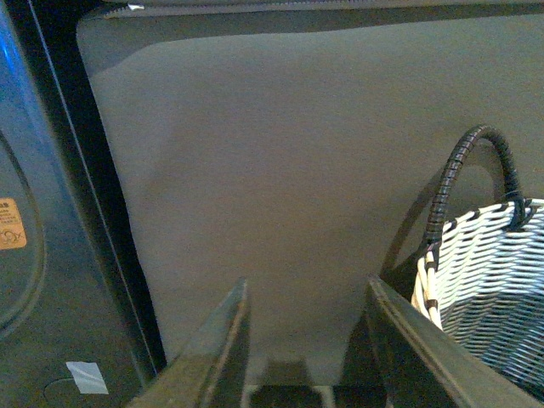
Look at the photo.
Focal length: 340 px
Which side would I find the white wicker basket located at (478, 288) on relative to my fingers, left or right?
right

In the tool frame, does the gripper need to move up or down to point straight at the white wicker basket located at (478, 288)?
down

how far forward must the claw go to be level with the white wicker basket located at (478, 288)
203 millimeters

